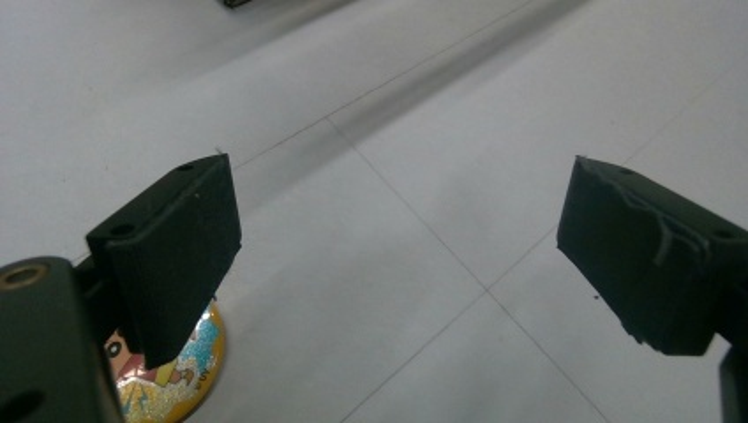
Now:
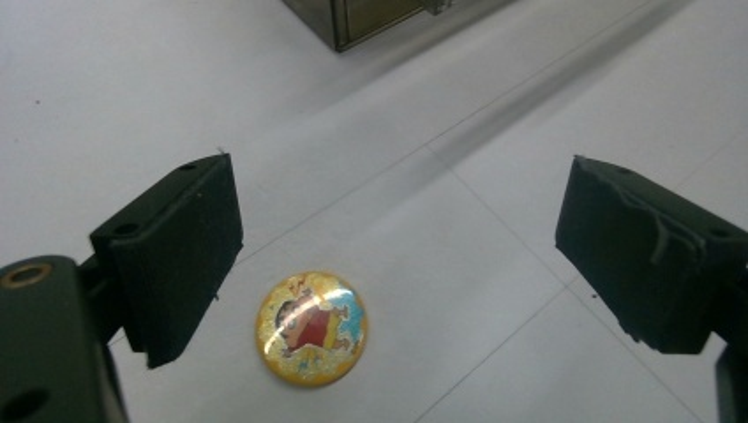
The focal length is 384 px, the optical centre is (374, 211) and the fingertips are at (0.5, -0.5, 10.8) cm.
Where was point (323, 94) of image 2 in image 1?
[211, 54]
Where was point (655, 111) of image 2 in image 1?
[596, 83]
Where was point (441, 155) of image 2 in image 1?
[344, 131]
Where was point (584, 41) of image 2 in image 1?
[520, 5]
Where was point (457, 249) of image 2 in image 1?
[356, 245]
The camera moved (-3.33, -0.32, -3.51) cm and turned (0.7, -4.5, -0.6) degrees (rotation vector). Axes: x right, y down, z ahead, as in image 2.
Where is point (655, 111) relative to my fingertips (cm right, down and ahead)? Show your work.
Match in image 1: (596, 83)
Lens distortion: small
Corrected for the turn = (596, 83) rotated by (-0.7, 4.5, 0.6) degrees = (639, 84)
Disparity in y = 84 - 111 = -27 px
Pixels from centre = 84 - 211 = -127 px
Depth = (focal length * move down - pixels from centre * move ahead) / disparity = (384 * (-0.32) - (-127) * (-3.51)) / (-27) = (-122.88 - 445.77) / (-27) = -568.65 / (-27) = 21.1 cm
Right of the camera ~ 15.6 cm
Down from the camera ~ -5.6 cm
From the fingertips = (right, down, depth) - fingertips = (15.6, -5.6, 21.1) - (0.5, -0.5, 10.8) = (15.1, -5.1, 10.3) cm
If I closed now, would that point be between the fingertips? no
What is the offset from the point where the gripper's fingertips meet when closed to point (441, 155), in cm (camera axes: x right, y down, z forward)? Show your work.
Match in image 1: (344, 131)
Lens distortion: small
Corrected for the turn = (344, 131) rotated by (-0.7, 4.5, 0.6) degrees = (375, 136)
Disparity in x = 375 - 441 = -66 px
Pixels from centre = 375 - 374 = 1 px
Depth = (focal length * move right - pixels from centre * move ahead) / disparity = (384 * (-3.33) - 1 * (-3.51)) / (-66) = (-1278.72 - (-3.51)) / (-66) = -1275.21 / (-66) = 19.3 cm
Right of the camera = (x - centre x) * depth / focal length = (441 - 374) * 19.3 / 384 = 3.4 cm
Down from the camera = (y - centre y) * depth / focal length = (155 - 211) * 19.3 / 384 = -2.8 cm
From the fingertips = (right, down, depth) - fingertips = (3.4, -2.8, 19.3) - (0.5, -0.5, 10.8) = (2.9, -2.3, 8.5) cm
If I closed now, would that point be between the fingertips? no
